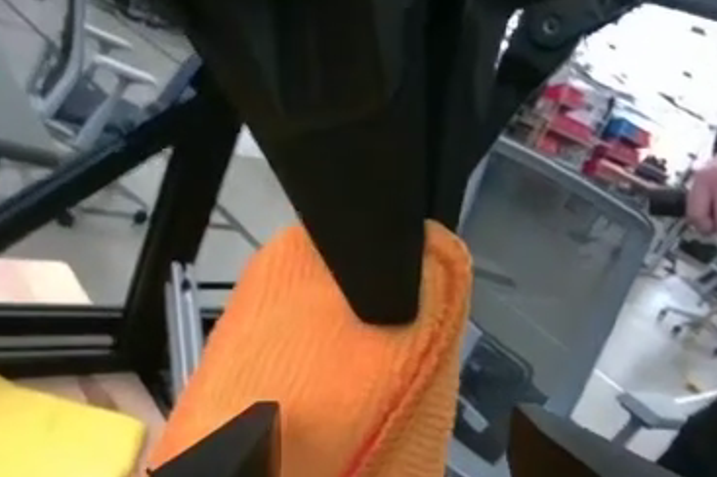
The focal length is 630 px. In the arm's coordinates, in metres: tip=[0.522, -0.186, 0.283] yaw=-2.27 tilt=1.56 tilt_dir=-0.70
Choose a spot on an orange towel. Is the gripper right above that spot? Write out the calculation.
Orange towel: pixel (362, 380)
Where the gripper would land: (378, 469)
Gap right in the image ≈ -0.007 m
Gap up in the image ≈ 0.008 m
Image right, in the arm's axes = (cos(yaw), sin(yaw)) = (cos(-2.27), sin(-2.27)) = (-0.644, -0.765)
Image up, in the arm's axes = (-sin(yaw), cos(yaw)) = (0.765, -0.644)
Move = gap right * image right + gap up * image up = -0.007 * (-0.644, -0.765) + 0.008 * (0.765, -0.644) = (0.011, 0.000) m
Target = tip + move = (0.522, -0.186) + (0.011, 0.000) = (0.533, -0.186) m
Distance to move = sqrt(0.011^2 + 0.000^2) = 0.011 m
Lined up (within 0.02 m)? 0.011 < 0.02, so yes
